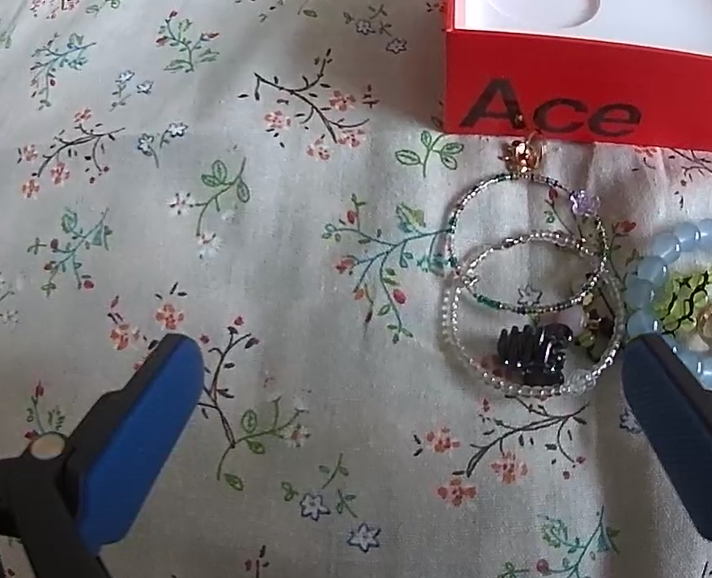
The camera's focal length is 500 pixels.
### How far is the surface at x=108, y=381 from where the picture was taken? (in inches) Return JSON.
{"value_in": 6.6}

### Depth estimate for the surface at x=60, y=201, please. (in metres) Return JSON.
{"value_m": 0.192}

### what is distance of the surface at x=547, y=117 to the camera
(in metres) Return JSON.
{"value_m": 0.174}

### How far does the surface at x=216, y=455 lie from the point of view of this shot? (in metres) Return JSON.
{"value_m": 0.157}

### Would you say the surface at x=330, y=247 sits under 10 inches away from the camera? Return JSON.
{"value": true}

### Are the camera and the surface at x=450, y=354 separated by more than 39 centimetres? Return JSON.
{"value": false}

